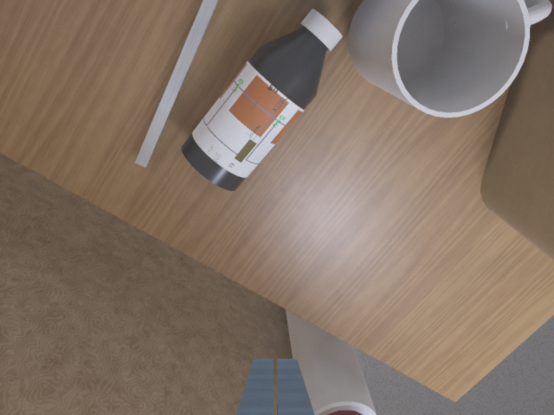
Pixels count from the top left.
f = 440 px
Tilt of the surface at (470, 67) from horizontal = 90°
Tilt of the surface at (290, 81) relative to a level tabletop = 3°
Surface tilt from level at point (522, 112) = 90°
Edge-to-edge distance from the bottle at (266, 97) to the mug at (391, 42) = 11 mm
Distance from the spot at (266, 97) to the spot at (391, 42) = 98 mm
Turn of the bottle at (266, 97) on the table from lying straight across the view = 50°
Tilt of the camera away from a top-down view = 24°
